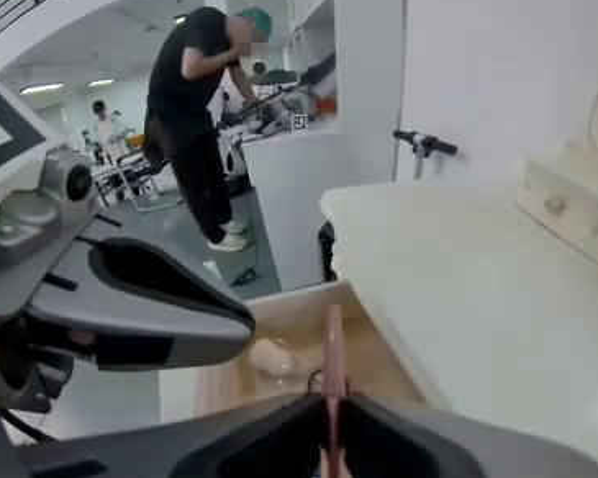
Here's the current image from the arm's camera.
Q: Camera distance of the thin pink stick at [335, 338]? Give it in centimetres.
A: 12.3 cm.
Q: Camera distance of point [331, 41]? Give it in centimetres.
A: 117.6 cm.
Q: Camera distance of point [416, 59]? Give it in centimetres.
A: 69.9 cm.
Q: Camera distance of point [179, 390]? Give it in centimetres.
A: 19.3 cm.
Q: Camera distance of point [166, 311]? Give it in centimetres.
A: 10.3 cm.
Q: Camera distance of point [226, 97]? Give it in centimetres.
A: 244.3 cm.
